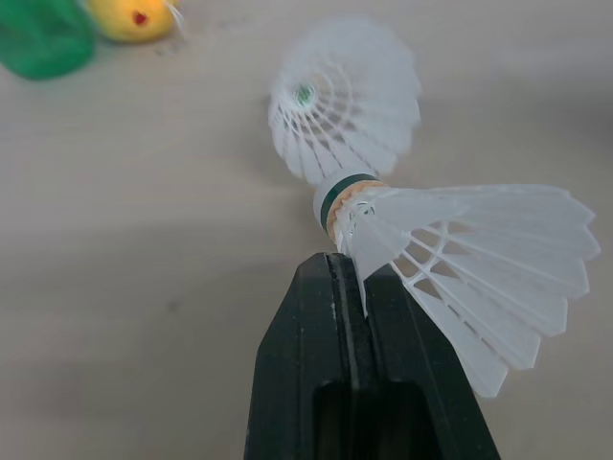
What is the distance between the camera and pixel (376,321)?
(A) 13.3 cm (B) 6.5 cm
B
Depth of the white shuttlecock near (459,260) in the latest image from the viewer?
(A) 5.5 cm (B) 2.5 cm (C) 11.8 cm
C
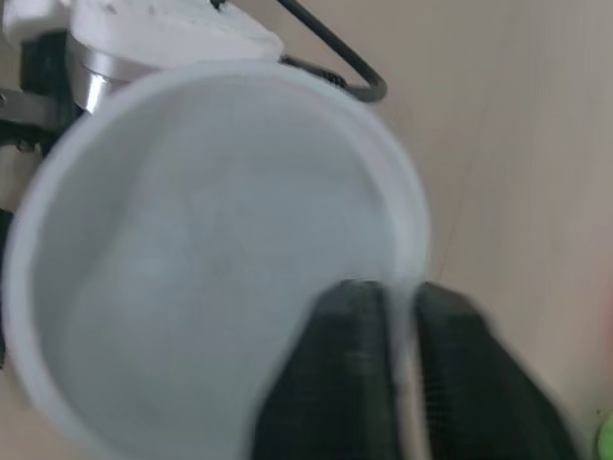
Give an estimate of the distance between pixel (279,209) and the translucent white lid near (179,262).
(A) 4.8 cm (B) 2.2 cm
B
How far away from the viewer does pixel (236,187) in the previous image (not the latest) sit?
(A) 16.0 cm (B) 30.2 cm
A
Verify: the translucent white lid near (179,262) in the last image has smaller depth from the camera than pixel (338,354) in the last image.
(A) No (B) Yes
A
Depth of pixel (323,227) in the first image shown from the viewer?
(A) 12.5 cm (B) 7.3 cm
A
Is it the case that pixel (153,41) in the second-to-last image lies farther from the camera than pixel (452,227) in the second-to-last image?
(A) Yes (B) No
A
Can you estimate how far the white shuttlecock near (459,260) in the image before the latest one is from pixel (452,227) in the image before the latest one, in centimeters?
1.1 cm
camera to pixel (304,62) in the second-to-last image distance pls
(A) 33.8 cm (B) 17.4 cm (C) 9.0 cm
B
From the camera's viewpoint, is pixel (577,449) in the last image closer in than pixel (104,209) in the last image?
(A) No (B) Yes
B
